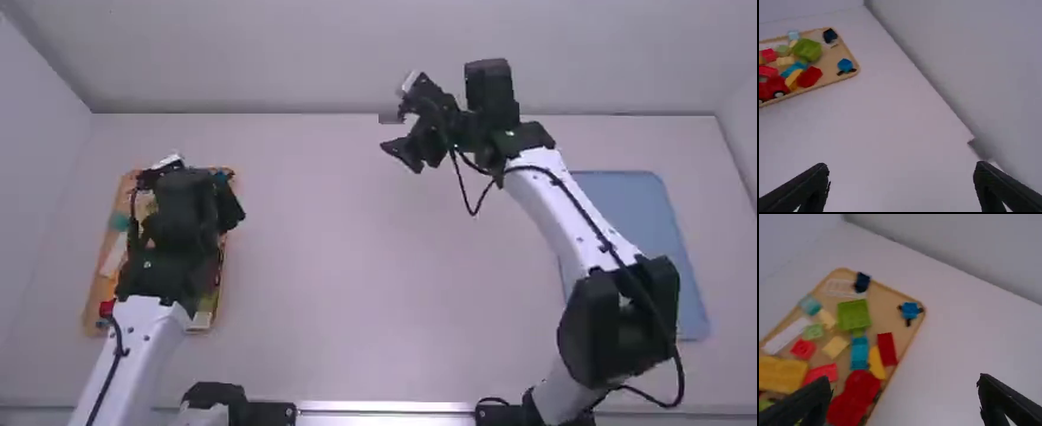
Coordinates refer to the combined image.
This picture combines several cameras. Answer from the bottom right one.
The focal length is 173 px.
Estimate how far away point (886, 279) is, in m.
0.46
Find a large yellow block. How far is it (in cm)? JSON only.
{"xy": [781, 373], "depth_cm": 30.5}
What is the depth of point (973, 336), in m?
0.39
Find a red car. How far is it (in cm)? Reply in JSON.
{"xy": [854, 397], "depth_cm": 28.7}
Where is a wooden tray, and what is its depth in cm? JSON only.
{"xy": [914, 327], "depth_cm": 38.7}
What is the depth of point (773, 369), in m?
0.31
